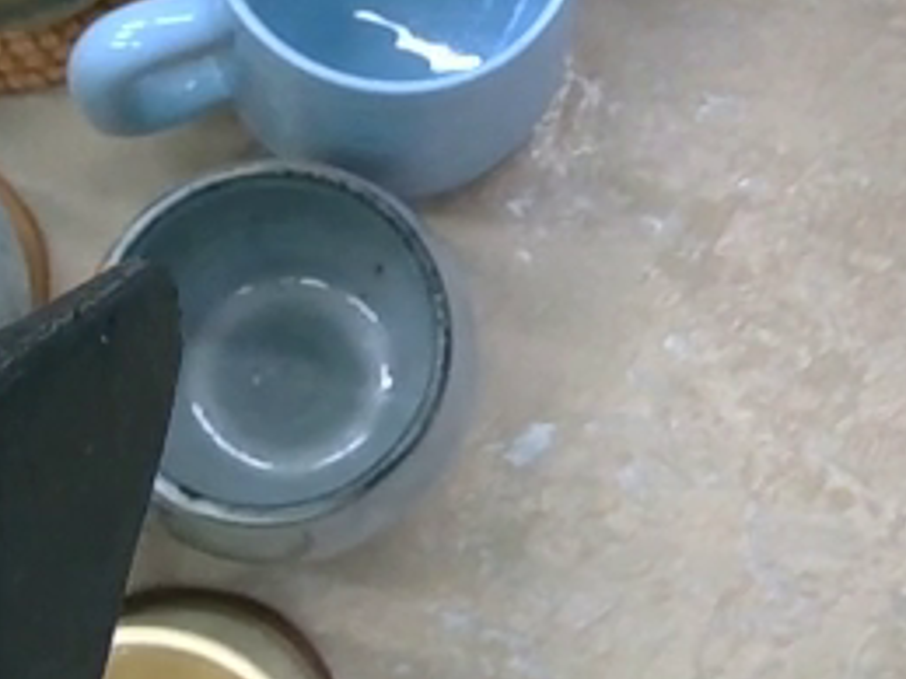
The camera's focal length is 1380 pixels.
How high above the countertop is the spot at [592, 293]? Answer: It's 0mm up.
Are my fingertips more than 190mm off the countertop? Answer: Yes.
